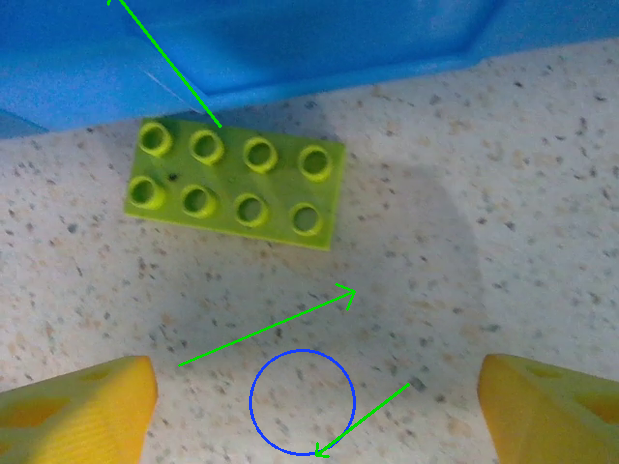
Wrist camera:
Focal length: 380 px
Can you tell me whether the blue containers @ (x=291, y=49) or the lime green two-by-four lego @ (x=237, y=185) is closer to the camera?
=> the blue containers
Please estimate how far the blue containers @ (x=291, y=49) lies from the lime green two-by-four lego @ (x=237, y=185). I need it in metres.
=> about 0.043m
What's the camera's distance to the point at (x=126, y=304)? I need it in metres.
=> about 0.122m
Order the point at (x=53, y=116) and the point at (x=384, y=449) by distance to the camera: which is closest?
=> the point at (x=53, y=116)
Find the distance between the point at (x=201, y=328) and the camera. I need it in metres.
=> about 0.120m
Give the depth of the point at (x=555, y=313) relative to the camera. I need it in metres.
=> about 0.111m
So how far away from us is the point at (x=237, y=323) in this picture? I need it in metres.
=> about 0.119m
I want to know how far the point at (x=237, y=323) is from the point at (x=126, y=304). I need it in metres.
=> about 0.037m
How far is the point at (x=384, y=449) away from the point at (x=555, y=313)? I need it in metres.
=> about 0.065m
